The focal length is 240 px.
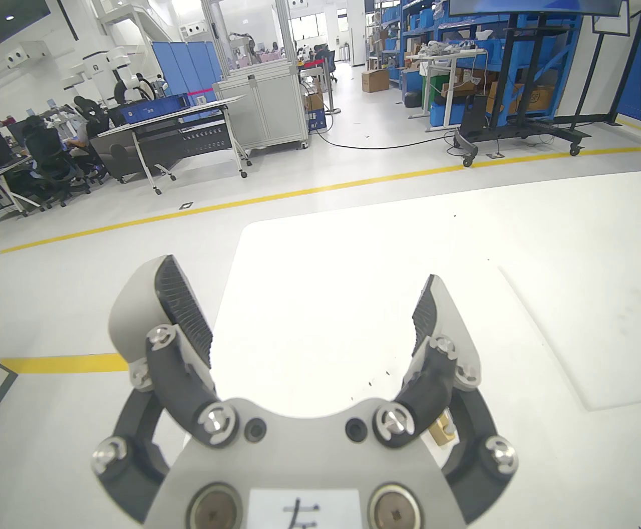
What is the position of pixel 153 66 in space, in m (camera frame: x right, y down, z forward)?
(-3.816, -4.803, 5.402)

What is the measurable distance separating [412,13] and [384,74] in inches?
44.34

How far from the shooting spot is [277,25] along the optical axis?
2341 mm

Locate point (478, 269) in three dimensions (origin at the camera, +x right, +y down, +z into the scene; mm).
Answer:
(243, 7, 341)

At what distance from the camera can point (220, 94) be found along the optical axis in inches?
103.26

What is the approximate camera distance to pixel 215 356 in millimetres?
308

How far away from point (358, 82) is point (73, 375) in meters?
7.027

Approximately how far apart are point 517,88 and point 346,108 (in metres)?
2.660

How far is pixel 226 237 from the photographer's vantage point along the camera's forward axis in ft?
5.978

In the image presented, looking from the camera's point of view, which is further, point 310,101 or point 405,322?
point 310,101

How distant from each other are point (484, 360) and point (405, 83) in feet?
15.856

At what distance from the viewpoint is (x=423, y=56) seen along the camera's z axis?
241.8 centimetres

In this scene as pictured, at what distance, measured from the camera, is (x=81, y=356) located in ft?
4.025

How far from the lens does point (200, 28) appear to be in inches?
207.19

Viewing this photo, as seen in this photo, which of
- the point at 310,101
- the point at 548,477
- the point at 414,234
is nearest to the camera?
the point at 548,477

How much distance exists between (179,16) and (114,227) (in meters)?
6.222

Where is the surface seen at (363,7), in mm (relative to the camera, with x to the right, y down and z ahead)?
(1243, -6172, 5307)

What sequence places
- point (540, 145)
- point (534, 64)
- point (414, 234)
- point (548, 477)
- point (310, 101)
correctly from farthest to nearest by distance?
point (310, 101), point (540, 145), point (534, 64), point (414, 234), point (548, 477)

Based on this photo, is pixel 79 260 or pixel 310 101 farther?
pixel 310 101

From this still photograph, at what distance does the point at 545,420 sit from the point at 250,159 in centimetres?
329.8

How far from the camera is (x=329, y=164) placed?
2.456 meters

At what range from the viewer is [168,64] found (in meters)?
5.399

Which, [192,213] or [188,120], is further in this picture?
[188,120]
